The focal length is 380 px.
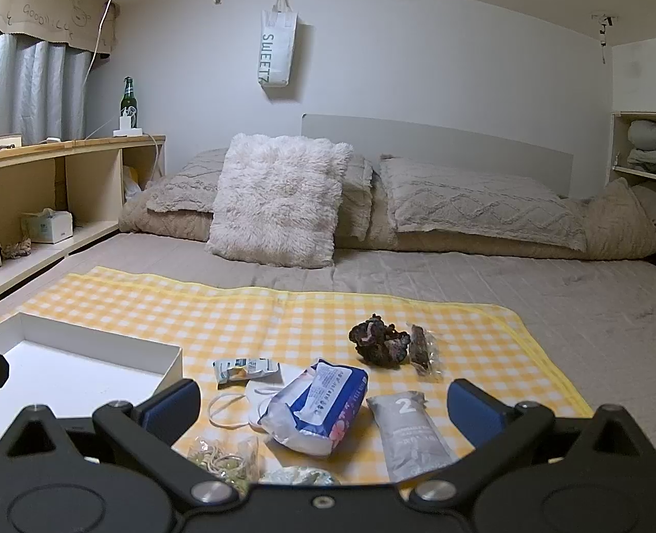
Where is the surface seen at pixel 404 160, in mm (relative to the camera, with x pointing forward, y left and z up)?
(1354, -279, 392)

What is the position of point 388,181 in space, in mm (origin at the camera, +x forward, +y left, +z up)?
(1242, -201, 284)

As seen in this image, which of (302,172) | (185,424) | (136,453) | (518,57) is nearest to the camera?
(136,453)

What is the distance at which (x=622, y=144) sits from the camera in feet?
4.301

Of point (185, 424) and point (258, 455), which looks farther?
point (258, 455)

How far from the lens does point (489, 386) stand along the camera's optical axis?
0.504m

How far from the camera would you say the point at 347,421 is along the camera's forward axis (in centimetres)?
37.9

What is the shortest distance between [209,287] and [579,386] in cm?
74.1

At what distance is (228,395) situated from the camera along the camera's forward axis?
464 millimetres

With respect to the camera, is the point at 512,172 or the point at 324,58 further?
the point at 512,172

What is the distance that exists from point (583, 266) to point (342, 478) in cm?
111.9

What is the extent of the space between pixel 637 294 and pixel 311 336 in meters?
0.964

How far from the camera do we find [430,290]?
2.802 ft

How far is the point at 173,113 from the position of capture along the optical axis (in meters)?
1.370

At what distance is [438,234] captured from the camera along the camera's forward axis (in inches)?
44.13

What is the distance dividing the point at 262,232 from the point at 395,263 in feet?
1.217

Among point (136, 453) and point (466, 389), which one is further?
point (466, 389)

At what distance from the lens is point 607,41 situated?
3.727 ft

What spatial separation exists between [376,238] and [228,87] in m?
0.840

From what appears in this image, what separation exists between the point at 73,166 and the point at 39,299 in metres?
0.694

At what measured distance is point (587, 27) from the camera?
110.4cm

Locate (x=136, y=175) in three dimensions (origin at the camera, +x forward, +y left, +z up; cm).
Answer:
(137.6, 77.0, 37.6)

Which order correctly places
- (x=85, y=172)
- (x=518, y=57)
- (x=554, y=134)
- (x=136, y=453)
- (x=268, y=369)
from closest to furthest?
(x=136, y=453) < (x=268, y=369) < (x=85, y=172) < (x=518, y=57) < (x=554, y=134)
